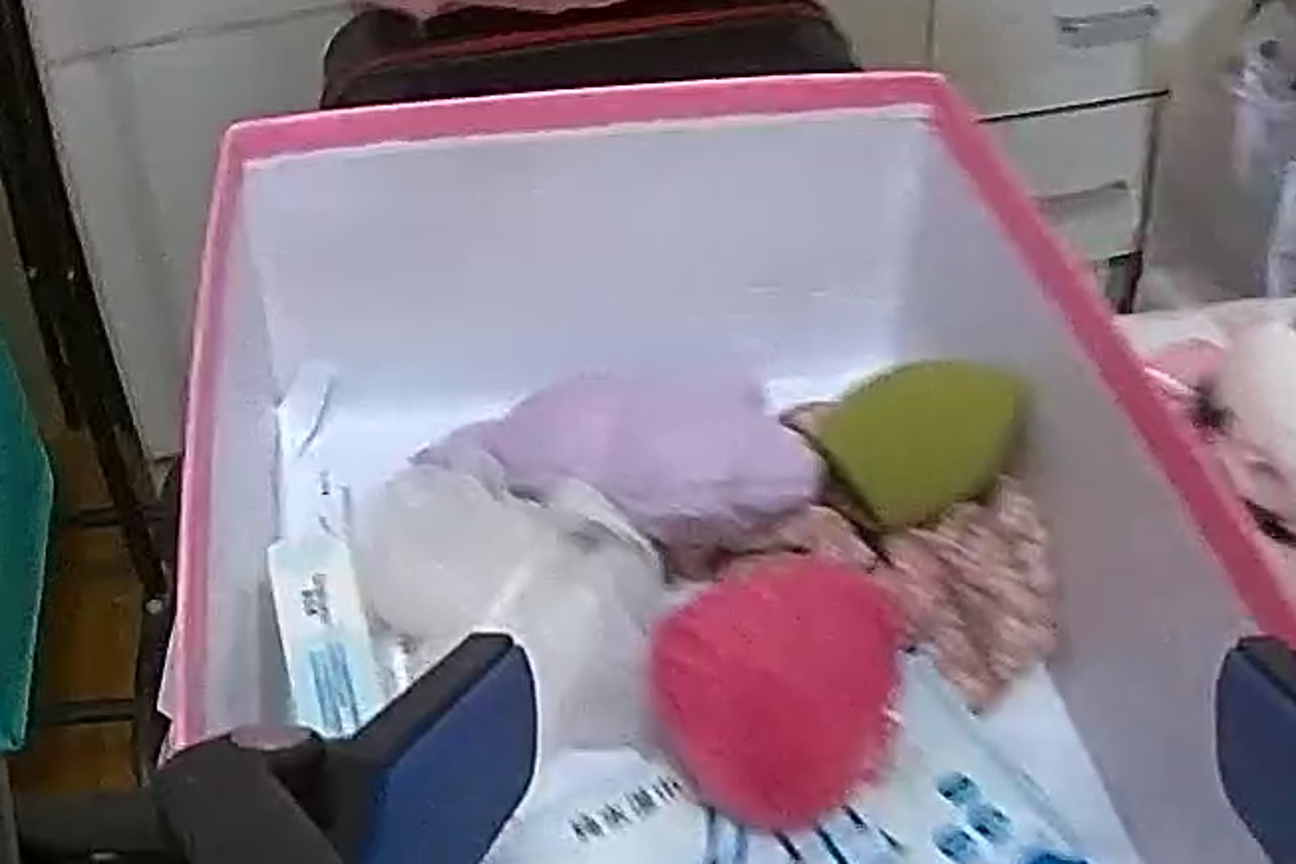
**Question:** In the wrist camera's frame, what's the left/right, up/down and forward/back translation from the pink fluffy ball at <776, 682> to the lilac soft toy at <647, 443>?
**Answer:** Left: 3.4cm, up: 4.7cm, forward: 4.8cm.

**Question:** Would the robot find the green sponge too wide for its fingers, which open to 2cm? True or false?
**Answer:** True.

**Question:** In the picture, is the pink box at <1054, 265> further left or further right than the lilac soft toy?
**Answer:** Right.

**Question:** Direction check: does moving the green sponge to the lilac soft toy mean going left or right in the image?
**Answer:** Left.

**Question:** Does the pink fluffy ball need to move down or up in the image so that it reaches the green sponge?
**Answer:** Up.

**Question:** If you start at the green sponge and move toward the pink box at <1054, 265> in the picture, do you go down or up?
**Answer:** Up.

